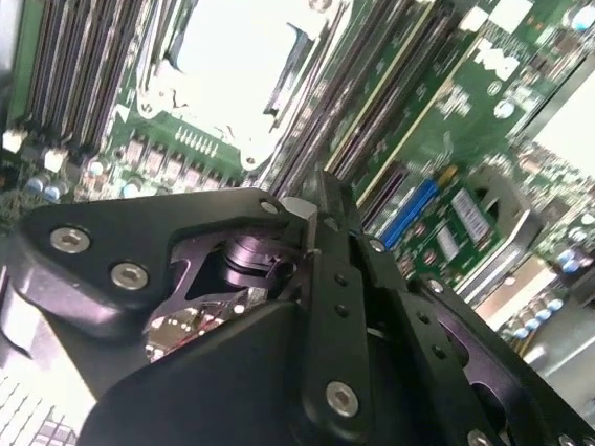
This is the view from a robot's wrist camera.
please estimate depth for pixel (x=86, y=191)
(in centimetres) It's 22.9 centimetres away.
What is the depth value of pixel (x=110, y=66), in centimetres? It's roughly 19.1 centimetres from the lens.
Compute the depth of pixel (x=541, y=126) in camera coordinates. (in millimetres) Maybe 189 millimetres.
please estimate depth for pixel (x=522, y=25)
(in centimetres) It's 17.3 centimetres away.
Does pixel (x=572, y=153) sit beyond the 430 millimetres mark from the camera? no
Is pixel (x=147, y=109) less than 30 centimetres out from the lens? yes
